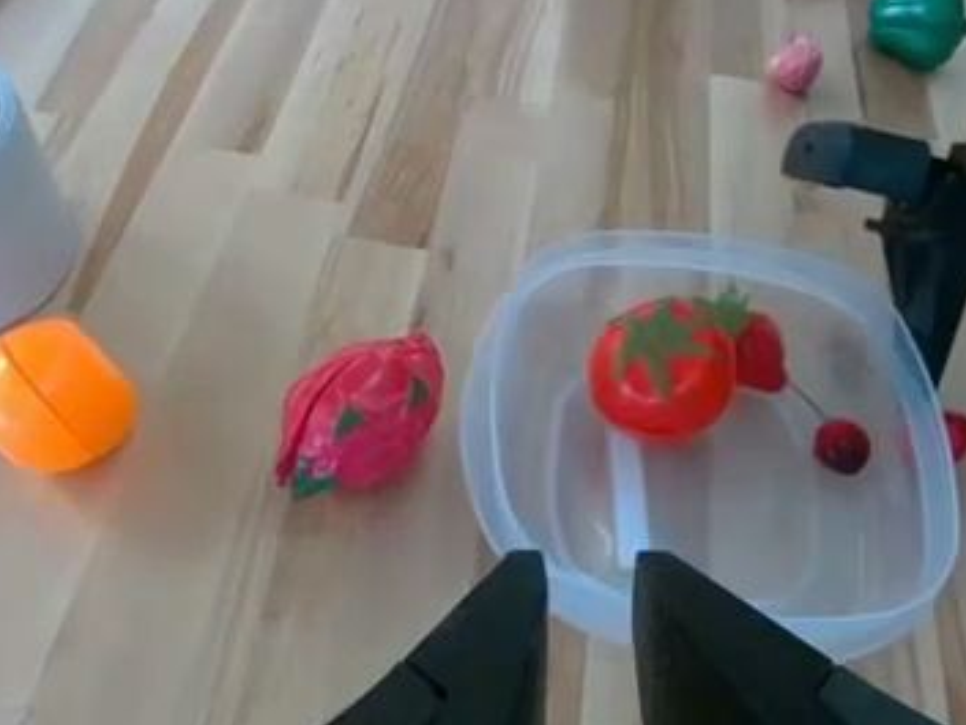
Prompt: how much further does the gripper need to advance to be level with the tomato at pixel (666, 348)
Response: Approx. 22.4 cm.

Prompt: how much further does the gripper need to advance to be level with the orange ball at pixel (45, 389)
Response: Approx. 18.1 cm.

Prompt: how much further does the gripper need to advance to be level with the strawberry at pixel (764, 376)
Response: Approx. 24.3 cm.

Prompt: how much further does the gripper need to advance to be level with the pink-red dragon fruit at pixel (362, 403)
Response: Approx. 19.2 cm.

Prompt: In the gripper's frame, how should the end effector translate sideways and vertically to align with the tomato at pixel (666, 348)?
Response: 4.1 cm right; 2.3 cm down.

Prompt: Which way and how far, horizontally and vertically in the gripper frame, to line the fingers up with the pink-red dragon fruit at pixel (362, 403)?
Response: 6.6 cm left; 3.4 cm down.

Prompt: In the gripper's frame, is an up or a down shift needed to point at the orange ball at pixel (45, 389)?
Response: Down.

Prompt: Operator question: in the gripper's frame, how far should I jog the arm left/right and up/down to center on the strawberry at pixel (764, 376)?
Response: 8.4 cm right; 3.8 cm down.

